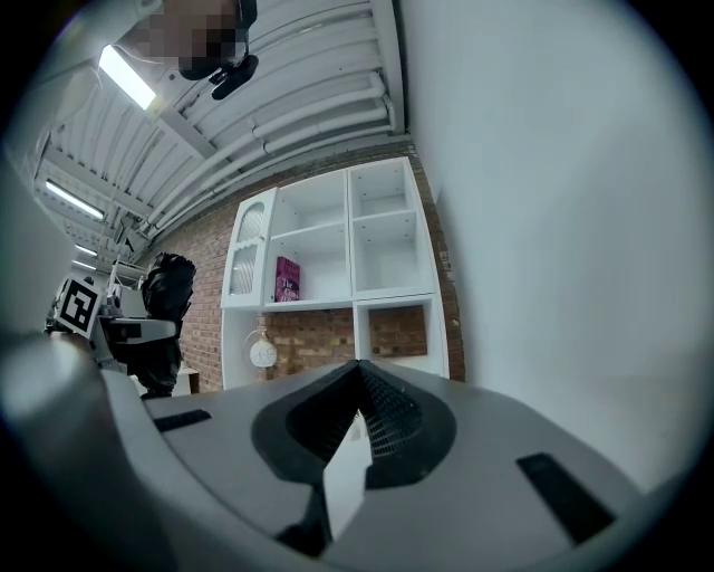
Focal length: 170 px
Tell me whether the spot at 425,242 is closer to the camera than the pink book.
yes
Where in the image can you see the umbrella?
can't see any umbrella
